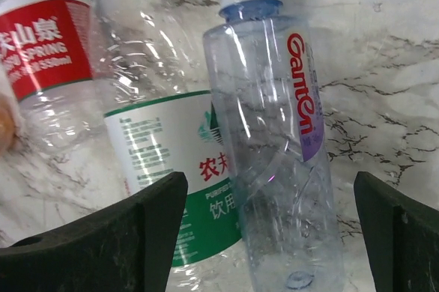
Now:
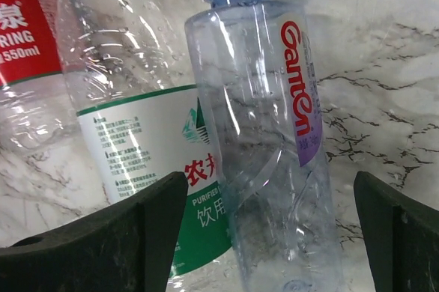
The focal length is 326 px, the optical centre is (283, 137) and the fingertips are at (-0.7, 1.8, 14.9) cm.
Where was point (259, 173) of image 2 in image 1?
[264, 170]
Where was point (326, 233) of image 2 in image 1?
[327, 229]
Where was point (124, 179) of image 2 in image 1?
[145, 174]
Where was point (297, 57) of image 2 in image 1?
[301, 64]
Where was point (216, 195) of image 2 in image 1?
[227, 190]
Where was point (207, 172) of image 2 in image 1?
[219, 169]
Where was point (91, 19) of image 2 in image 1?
[118, 32]
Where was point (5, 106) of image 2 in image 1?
[39, 109]
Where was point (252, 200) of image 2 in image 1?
[259, 197]
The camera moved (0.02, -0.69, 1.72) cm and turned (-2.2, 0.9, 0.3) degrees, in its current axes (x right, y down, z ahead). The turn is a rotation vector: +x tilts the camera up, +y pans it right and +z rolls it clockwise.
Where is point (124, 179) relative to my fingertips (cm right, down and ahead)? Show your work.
Same point in image 1: (145, 174)
Lens distortion: small
With the camera's turn undone = (145, 174) rotated by (2.2, -0.9, -0.3) degrees = (140, 162)
Shift in y = 162 - 179 = -17 px
Pixels from centre = 162 - 137 = 25 px
Depth = (focal length * move down - pixels from centre * move ahead) / shift = (326 * (-0.69) - 25 * 1.72) / (-17) = (-224.94 - 43) / (-17) = -267.94 / (-17) = 15.8 cm
Right of the camera = (x - centre x) * depth / focal length = (124 - 283) * 15.8 / 326 = -7.7 cm
Down from the camera = (y - centre y) * depth / focal length = (179 - 137) * 15.8 / 326 = 2.0 cm
From the fingertips = (right, down, depth) - fingertips = (-7.7, 2.0, 15.8) - (-0.7, 1.8, 14.9) = (-7.0, 0.2, 0.9) cm
If I closed now, would that point be between the fingertips? no
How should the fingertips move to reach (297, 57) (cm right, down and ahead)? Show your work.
Same point in image 1: (301, 64)
Lens distortion: small
With the camera's turn undone = (301, 64) rotated by (2.2, -0.9, -0.3) degrees = (296, 51)
Shift in y = 51 - 57 = -6 px, too small to triangulate
Estimated depth: about 13.7 cm
Right of the camera = (x - centre x) * depth / focal length = (297 - 283) * 13.7 / 326 = 0.6 cm
Down from the camera = (y - centre y) * depth / focal length = (57 - 137) * 13.7 / 326 = -3.4 cm
From the fingertips = (right, down, depth) - fingertips = (0.6, -3.4, 13.7) - (-0.7, 1.8, 14.9) = (1.3, -5.2, -1.2) cm
If I closed now, would that point be between the fingertips? no
